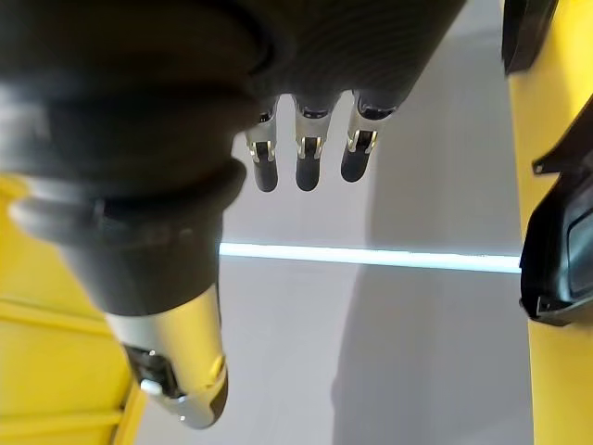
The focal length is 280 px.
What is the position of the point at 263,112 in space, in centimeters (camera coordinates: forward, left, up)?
(9.8, 0.9, 4.2)

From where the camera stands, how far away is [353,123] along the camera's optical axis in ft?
0.438

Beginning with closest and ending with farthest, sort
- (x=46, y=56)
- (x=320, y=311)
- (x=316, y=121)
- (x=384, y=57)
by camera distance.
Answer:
(x=46, y=56)
(x=384, y=57)
(x=316, y=121)
(x=320, y=311)

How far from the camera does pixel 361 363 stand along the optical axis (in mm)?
702

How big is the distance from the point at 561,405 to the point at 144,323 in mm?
456

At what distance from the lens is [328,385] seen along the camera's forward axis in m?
0.713

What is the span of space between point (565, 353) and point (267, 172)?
1.316ft

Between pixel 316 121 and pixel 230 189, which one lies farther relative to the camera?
pixel 316 121

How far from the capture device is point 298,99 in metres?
0.109

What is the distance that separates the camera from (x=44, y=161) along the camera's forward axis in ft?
0.140

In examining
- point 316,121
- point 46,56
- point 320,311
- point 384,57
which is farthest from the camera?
point 320,311

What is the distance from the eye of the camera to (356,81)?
0.199 feet

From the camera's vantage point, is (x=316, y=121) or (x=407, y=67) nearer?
(x=407, y=67)

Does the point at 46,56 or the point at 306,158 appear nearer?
the point at 46,56

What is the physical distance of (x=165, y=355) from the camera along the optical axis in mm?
82

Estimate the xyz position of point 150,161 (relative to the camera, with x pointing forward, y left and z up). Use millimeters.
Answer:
(46, 23, 12)

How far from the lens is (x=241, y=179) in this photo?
6.3cm

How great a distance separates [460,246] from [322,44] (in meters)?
0.808

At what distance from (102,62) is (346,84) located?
46 millimetres

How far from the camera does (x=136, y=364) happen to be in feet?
0.275

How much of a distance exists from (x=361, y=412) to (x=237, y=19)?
78.2 centimetres

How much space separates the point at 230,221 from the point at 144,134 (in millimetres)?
1115

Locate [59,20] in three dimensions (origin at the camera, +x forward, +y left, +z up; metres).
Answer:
(0.034, 0.028, 0.026)
